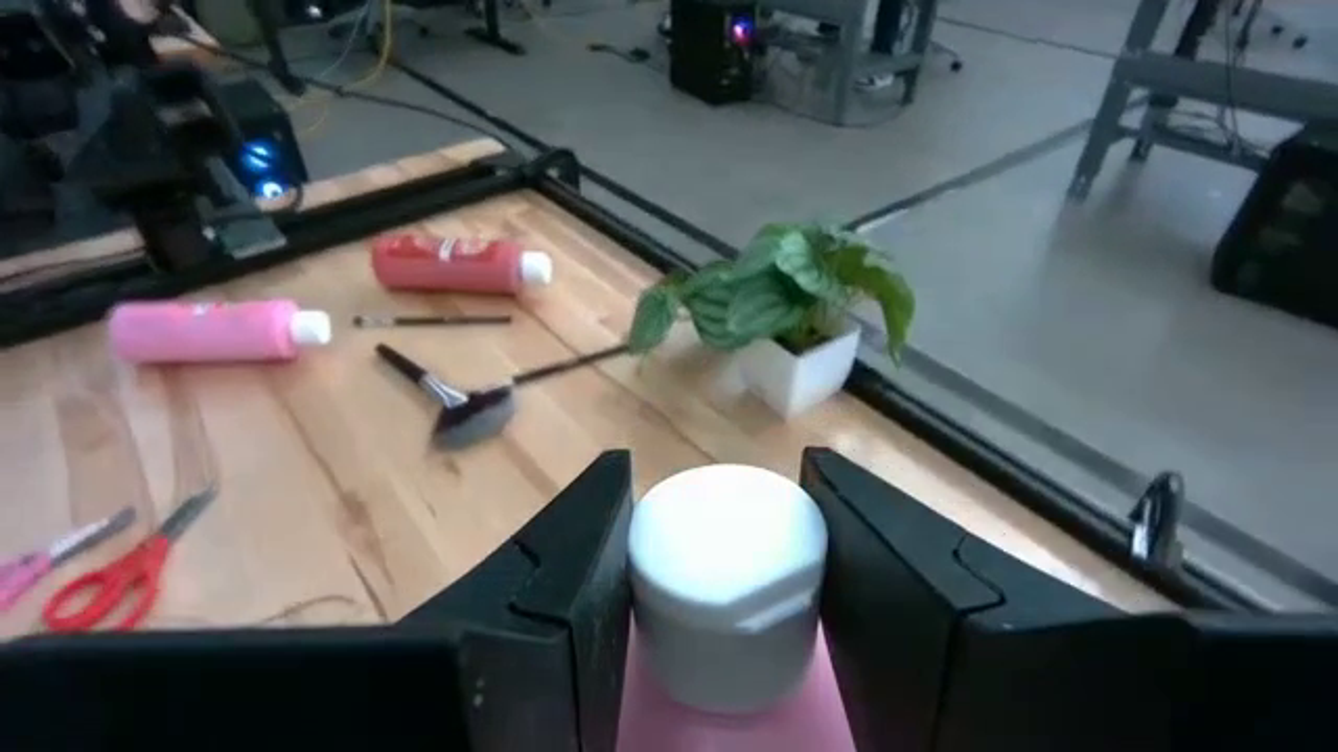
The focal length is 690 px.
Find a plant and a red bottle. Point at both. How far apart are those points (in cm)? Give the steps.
Plant: at (778, 295), depth ≈ 43.0 cm
Red bottle: at (421, 262), depth ≈ 62.3 cm
Gap in the image plane ≈ 29.9 cm
Depth gap = 62.3 − 43.0 = 19.3 cm
Distance = √(gap in the image plane² + depth gap²) = √(29.9² + 19.3²) = 35.6 cm
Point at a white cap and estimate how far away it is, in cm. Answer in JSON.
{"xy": [308, 324], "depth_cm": 55.5}
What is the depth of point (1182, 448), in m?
1.693
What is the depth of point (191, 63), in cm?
45.0
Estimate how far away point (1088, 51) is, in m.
4.185
